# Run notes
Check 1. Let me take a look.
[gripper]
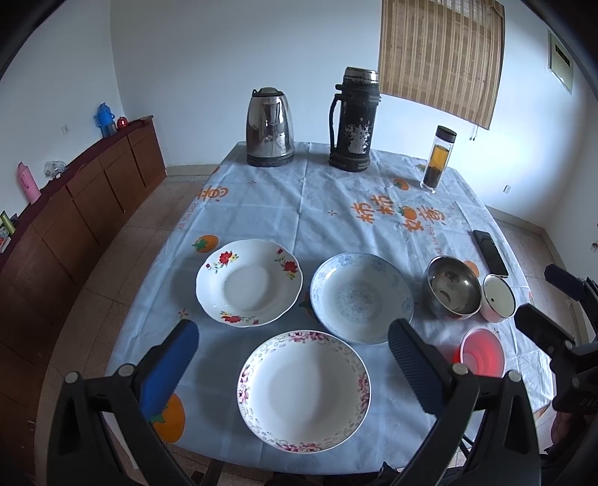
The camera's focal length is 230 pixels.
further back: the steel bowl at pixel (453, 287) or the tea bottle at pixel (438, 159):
the tea bottle
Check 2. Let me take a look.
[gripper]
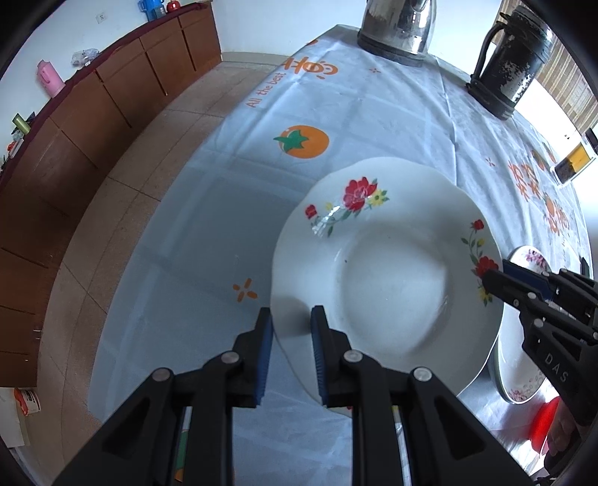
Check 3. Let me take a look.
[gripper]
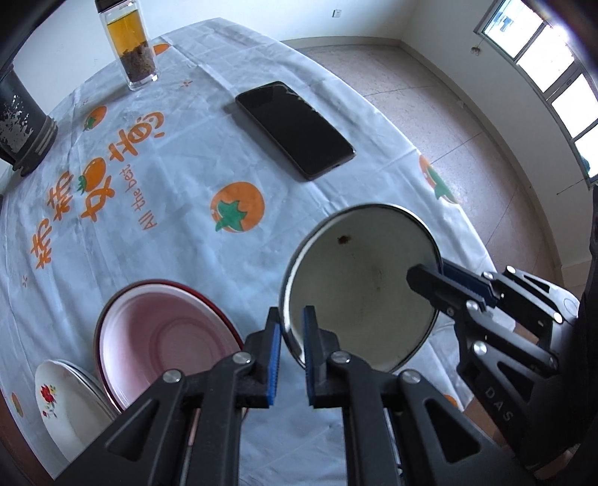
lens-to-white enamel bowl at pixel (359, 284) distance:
15.1 centimeters
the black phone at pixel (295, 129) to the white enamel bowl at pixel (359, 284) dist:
19.2 centimeters
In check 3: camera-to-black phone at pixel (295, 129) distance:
23.7 centimeters
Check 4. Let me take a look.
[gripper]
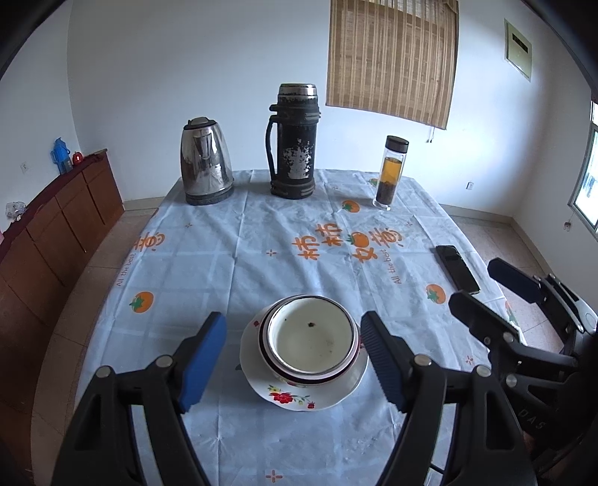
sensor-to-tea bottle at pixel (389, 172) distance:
56.9 centimeters
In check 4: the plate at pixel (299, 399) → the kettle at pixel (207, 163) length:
59.5 centimeters
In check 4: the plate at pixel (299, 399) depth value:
25.1 centimeters
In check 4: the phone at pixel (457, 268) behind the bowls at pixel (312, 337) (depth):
13.9 centimeters
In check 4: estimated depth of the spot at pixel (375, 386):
28.9 centimeters
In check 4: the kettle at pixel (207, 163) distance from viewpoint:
56.7 centimeters
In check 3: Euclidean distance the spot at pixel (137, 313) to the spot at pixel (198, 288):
6.5 centimeters
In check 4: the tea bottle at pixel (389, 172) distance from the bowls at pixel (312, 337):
49.4 centimeters
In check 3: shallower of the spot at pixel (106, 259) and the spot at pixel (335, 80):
the spot at pixel (106, 259)
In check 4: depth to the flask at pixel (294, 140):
53.7 centimeters
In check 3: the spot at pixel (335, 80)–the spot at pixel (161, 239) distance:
33.7 centimeters
